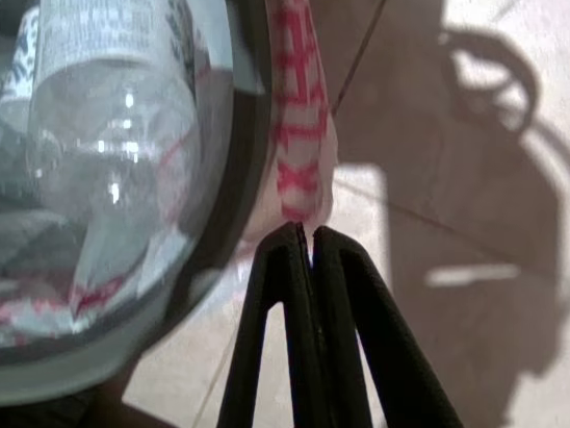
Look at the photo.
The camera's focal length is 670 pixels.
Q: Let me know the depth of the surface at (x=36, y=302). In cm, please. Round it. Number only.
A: 26
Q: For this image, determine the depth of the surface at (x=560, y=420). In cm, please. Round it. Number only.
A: 56
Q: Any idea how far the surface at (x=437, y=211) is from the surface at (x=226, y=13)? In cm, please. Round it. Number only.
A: 34
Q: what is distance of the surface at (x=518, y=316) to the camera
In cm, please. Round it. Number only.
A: 53
